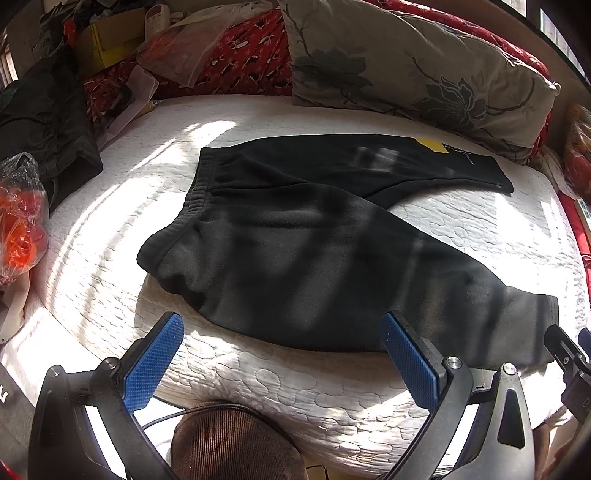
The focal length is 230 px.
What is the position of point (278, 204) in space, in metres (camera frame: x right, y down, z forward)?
(-0.018, -0.038, 0.245)

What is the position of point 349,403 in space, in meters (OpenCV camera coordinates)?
(0.049, 0.140, 0.162)

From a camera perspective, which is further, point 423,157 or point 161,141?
point 161,141

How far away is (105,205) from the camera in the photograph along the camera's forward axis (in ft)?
0.883

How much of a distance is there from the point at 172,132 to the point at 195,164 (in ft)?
0.575

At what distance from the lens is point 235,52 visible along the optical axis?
1.447 feet

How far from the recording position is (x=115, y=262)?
22.2cm

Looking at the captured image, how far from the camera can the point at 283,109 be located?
422 mm

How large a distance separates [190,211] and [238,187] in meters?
0.061

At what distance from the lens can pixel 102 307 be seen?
20.7 centimetres

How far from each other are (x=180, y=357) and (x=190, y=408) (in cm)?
6.7

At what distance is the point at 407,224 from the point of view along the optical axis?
22.8 centimetres

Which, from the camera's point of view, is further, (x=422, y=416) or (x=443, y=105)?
(x=443, y=105)

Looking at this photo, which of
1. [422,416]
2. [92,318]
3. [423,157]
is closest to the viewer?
[422,416]

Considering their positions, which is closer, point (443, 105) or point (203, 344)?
point (203, 344)

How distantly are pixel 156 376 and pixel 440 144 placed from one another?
1.522 feet

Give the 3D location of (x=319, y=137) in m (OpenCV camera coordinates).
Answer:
(0.038, -0.153, 0.324)

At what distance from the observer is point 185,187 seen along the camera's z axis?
0.923 feet

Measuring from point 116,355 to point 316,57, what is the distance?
58.6cm

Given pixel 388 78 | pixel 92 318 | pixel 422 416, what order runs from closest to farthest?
pixel 422 416
pixel 92 318
pixel 388 78

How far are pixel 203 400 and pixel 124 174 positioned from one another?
38.0cm

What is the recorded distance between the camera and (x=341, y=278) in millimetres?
201

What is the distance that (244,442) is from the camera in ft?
0.467
